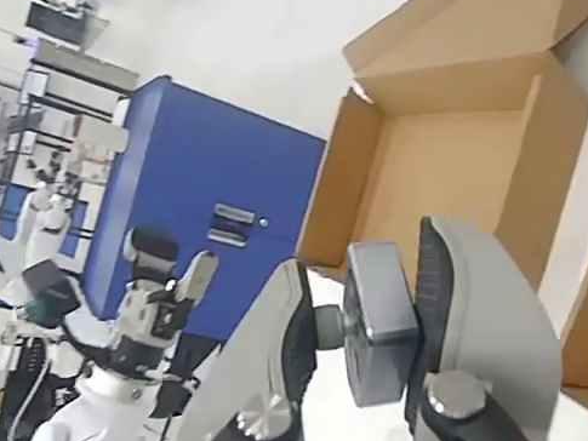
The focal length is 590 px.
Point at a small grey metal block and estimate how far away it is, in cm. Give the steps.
Position in the image: (381, 326)
Endpoints: (373, 241), (387, 403)
Apparent size = √((387 - 373)² + (403 - 241)²) = 163 px
True size ≈ 3.5 cm
Depth = focal length · true size / apparent size = 590 · 3.5 / 163 = 12.7 cm
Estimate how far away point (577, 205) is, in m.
0.47
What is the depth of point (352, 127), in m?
0.72
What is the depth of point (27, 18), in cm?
584.1
